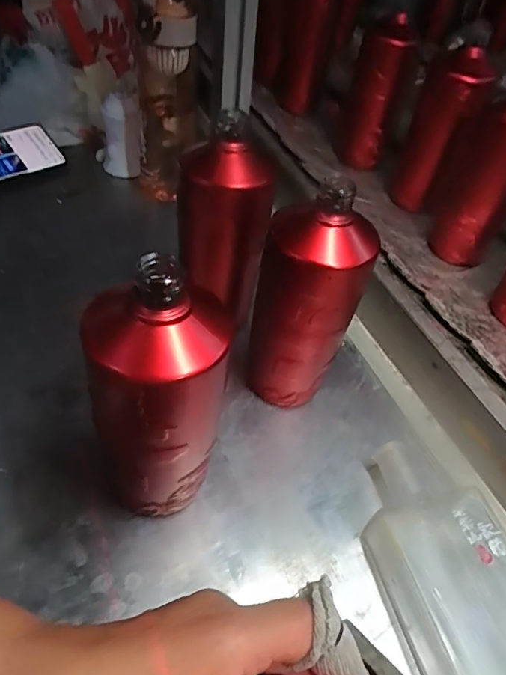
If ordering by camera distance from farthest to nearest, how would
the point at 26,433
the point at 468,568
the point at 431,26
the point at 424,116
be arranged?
the point at 431,26 → the point at 424,116 → the point at 26,433 → the point at 468,568

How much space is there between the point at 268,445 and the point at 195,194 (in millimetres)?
225

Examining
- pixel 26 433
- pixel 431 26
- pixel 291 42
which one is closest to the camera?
pixel 26 433

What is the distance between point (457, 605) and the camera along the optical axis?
12.29 inches

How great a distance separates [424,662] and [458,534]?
86 millimetres

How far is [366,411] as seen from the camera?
0.467 meters

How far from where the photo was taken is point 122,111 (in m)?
0.638

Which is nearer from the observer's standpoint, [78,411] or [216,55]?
[78,411]

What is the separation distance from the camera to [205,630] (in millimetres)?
183

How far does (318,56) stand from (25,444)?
810mm

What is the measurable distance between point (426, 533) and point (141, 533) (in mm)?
210

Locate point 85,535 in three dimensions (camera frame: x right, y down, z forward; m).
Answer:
(-0.124, 0.148, 0.351)

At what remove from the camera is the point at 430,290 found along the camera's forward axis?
0.546 metres

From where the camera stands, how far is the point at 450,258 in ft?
1.915

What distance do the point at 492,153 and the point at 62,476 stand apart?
0.545 meters

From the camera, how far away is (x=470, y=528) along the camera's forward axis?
0.341 m

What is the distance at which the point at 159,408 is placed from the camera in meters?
0.257

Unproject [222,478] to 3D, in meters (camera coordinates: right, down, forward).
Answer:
(-0.025, 0.119, 0.397)

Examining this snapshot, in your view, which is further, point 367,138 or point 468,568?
point 367,138

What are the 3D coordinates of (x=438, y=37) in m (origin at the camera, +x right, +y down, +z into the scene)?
(0.496, -0.802, 1.286)

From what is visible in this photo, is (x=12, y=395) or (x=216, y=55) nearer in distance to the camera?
(x=12, y=395)

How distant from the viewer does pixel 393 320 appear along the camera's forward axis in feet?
1.768

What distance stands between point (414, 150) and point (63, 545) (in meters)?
0.611
